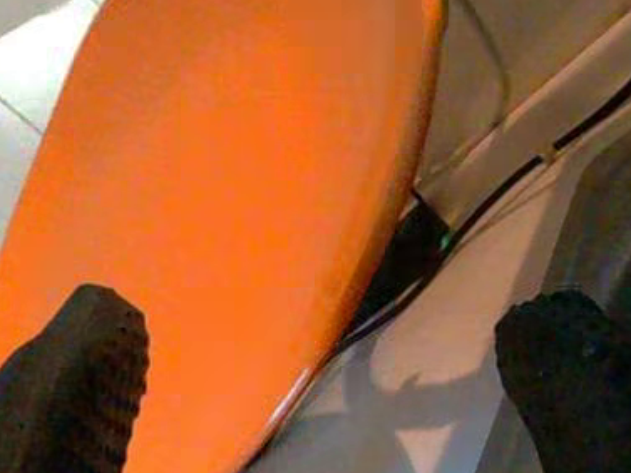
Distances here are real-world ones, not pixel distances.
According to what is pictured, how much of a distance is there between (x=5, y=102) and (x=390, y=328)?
0.758 metres

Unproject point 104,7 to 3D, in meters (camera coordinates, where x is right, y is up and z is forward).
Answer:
(-0.102, 0.110, 0.319)

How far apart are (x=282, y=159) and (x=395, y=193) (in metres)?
0.075

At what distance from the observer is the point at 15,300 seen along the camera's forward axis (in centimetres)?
32.0

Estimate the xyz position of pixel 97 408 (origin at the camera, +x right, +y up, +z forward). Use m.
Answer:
(-0.026, -0.021, 0.079)

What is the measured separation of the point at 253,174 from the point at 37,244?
15.3 centimetres

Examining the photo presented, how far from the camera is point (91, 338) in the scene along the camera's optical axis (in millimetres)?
85

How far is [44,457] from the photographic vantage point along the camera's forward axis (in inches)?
2.59

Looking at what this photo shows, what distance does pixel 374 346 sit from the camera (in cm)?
48.9

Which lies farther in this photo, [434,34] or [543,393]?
[434,34]

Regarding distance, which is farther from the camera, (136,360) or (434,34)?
(434,34)

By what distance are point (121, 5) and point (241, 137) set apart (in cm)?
11.9

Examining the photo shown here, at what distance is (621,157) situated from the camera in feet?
1.143

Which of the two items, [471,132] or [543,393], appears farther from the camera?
[471,132]

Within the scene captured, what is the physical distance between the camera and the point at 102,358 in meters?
0.084

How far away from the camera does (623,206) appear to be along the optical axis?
0.318m

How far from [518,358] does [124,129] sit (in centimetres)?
25.0

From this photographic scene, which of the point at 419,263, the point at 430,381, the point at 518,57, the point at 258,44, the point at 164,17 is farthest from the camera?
the point at 419,263

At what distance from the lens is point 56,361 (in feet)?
0.255

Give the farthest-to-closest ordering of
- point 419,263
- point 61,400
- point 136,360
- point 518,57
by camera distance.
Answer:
point 419,263, point 518,57, point 136,360, point 61,400

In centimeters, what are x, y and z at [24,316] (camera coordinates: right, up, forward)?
(-13.9, -3.9, 31.2)

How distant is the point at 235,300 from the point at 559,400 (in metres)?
0.134

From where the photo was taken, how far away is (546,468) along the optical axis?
8.8 centimetres
